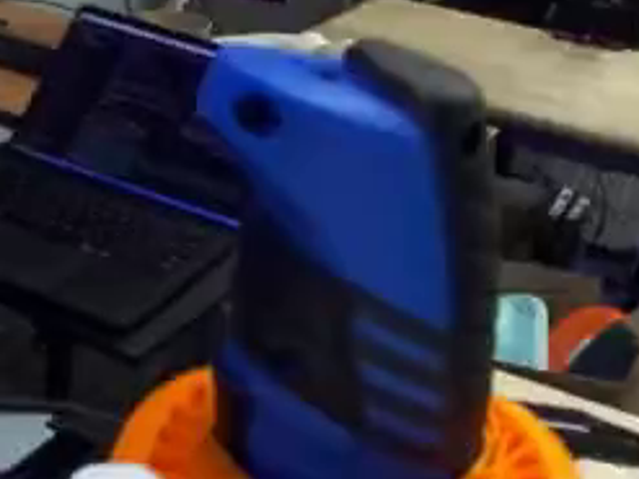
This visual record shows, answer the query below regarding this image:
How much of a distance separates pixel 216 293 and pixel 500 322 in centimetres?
34.7

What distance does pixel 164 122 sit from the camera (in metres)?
1.02

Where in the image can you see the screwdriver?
(347, 291)

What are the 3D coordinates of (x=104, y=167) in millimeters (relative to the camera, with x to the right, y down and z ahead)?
(-227, -76, 1015)

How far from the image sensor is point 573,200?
8.151 feet

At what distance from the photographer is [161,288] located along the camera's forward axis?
33.68 inches

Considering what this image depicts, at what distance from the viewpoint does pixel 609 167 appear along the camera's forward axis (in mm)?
1889

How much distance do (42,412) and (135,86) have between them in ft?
2.23

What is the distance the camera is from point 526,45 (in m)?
2.42

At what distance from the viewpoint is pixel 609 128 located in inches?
75.52

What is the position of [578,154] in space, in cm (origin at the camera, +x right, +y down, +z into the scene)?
(51.6, -16.9, 190.2)

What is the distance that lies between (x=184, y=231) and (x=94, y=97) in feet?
0.73

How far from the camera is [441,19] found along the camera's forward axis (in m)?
2.52

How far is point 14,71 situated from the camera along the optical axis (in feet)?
5.76

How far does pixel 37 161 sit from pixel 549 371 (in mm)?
591
